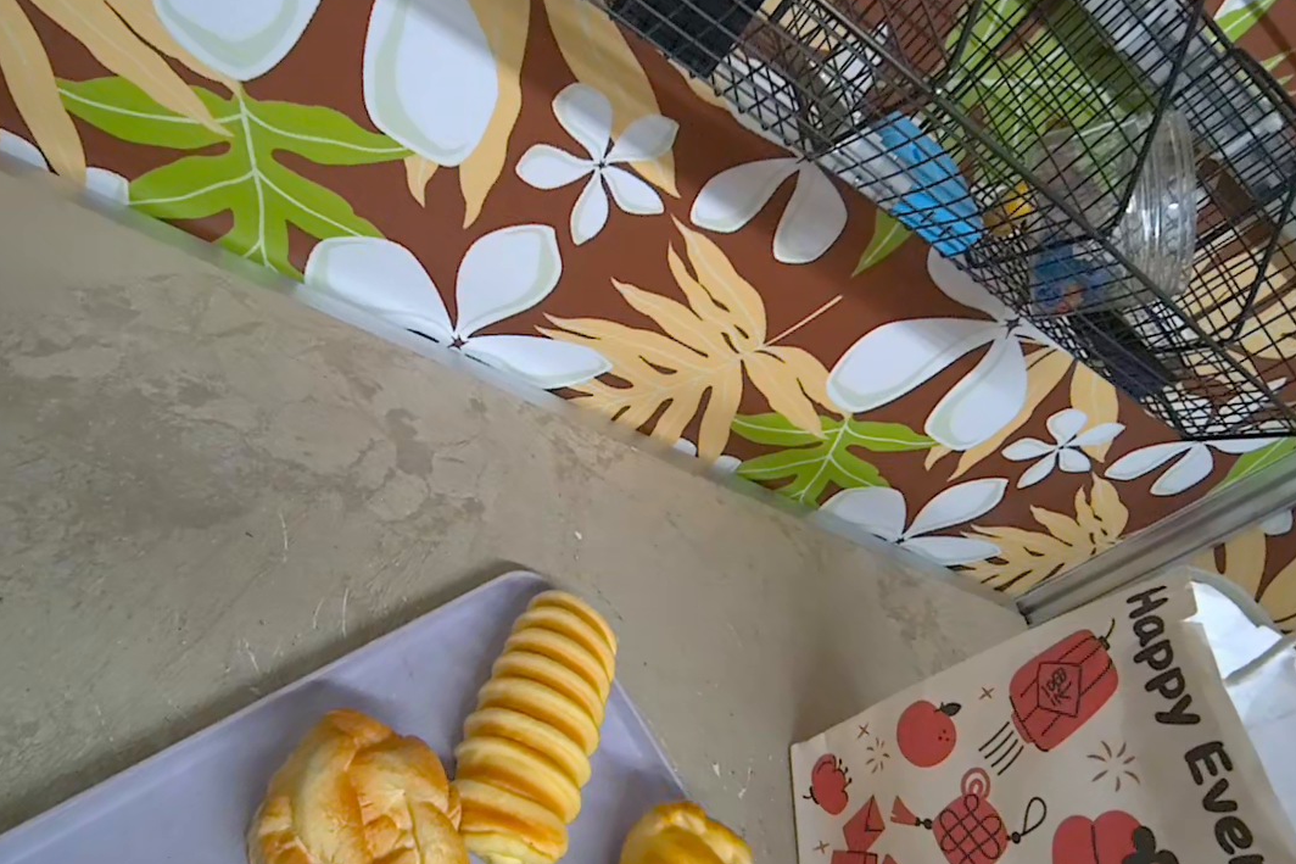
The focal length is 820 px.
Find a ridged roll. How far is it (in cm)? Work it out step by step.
Pixel: (536, 719)
Opposite edges: (470, 713), (593, 752)
Size in the image = √((593 - 470)² + (752 - 713)²) = 129 px
Actual size ≈ 6.5 cm
Depth = focal length · actual size / size in the image = 820 · 6.5 / 129 = 41.3 cm
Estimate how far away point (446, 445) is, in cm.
52.5
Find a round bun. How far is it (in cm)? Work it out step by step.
Pixel: (357, 856)
Opposite edges: (248, 840), (460, 806)
Size in the image = √((460 - 248)² + (840 - 806)²) = 215 px
Actual size ≈ 8.5 cm
Depth = focal length · actual size / size in the image = 820 · 8.5 / 215 = 32.4 cm
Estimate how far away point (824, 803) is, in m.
0.52
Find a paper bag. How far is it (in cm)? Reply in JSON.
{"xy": [1063, 775], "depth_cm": 40.3}
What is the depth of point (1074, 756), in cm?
39.9
